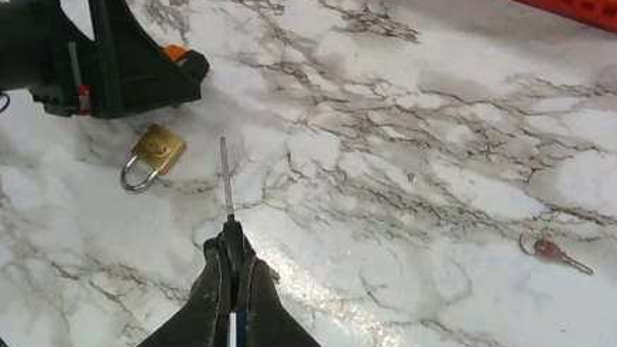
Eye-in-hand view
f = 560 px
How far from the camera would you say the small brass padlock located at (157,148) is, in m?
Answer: 0.444 metres.
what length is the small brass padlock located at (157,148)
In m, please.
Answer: 0.058 metres.
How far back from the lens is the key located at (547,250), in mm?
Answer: 339 millimetres.
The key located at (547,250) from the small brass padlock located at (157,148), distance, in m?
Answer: 0.289 metres.
